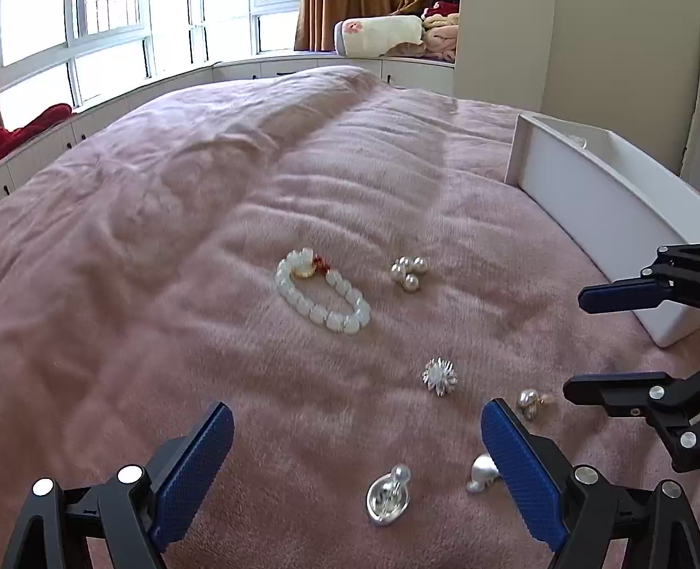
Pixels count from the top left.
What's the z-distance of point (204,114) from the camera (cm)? 65.7
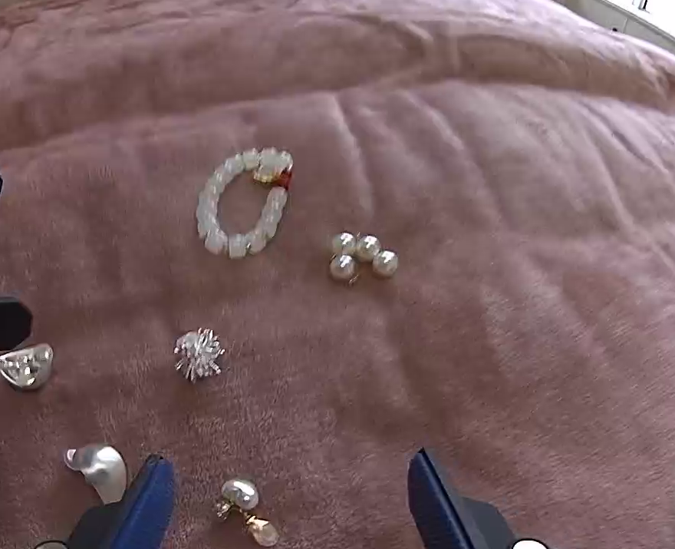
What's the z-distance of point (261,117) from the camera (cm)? 29.5
